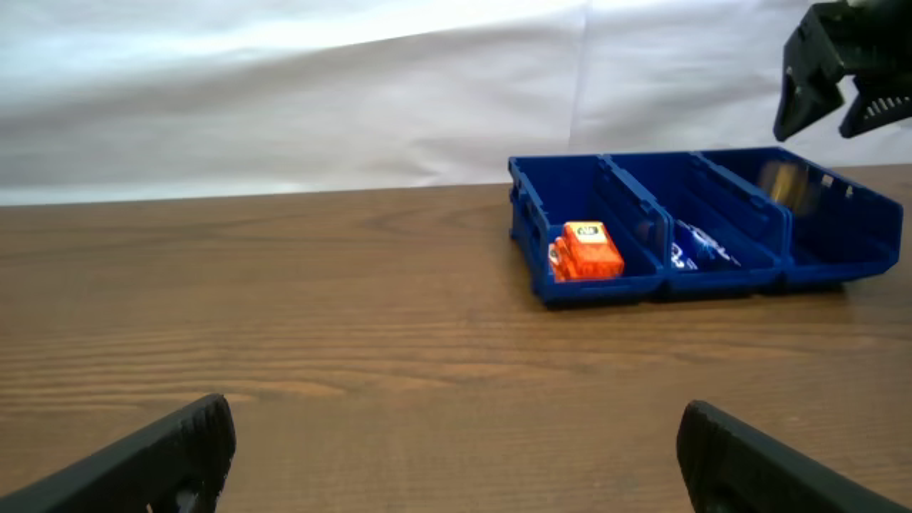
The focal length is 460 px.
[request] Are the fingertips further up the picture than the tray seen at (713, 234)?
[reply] nope
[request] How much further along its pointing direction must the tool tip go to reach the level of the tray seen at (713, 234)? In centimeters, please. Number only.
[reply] 34.6
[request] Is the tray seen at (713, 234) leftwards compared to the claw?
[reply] nope
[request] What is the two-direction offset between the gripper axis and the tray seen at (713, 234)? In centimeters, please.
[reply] 23.2 to the right / 10.2 down
